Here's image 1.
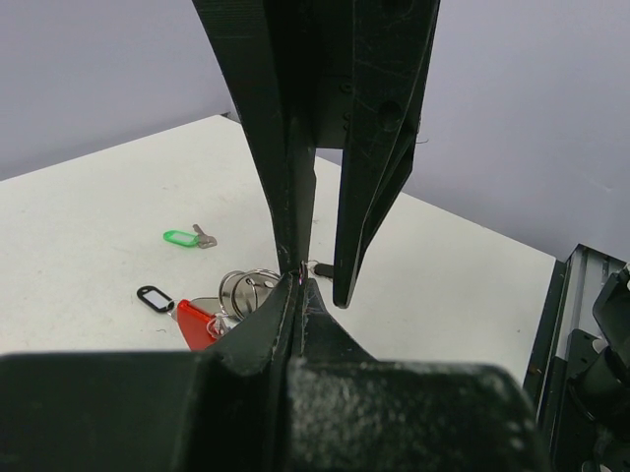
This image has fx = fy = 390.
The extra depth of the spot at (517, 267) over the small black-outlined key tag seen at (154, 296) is 13.0 centimetres.
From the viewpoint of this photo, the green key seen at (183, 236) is 50.1 centimetres away.
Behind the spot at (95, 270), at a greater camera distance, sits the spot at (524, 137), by 13.8 centimetres.
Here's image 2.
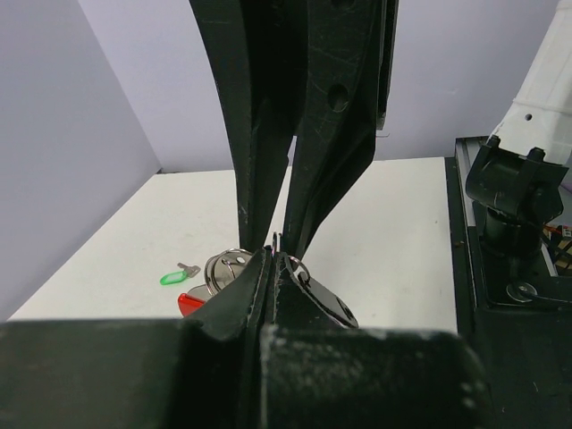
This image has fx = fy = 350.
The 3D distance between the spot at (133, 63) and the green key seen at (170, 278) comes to 52.1 centimetres.
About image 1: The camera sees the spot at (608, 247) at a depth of 58.1 centimetres.
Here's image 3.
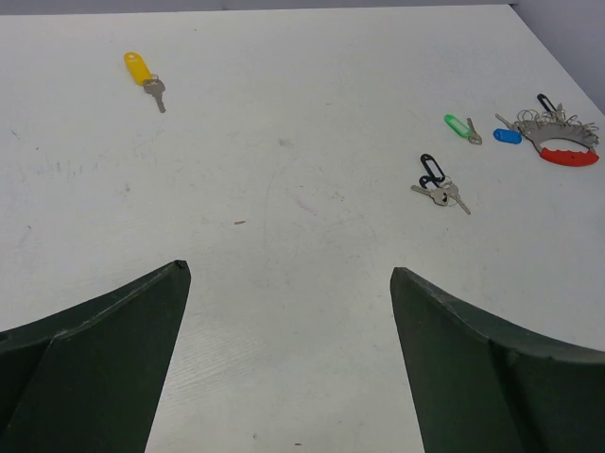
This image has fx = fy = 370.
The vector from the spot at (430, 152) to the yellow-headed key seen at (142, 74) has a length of 39.7 centimetres.
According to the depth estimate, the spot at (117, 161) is 40.8 centimetres from the camera.
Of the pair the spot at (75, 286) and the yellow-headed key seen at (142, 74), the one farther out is the yellow-headed key seen at (142, 74).
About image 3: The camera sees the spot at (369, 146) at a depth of 50.4 centimetres.
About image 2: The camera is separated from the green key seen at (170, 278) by 57.7 centimetres.
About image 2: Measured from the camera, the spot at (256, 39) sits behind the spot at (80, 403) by 10.3 centimetres.
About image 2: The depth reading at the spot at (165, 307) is 53.1 centimetres.
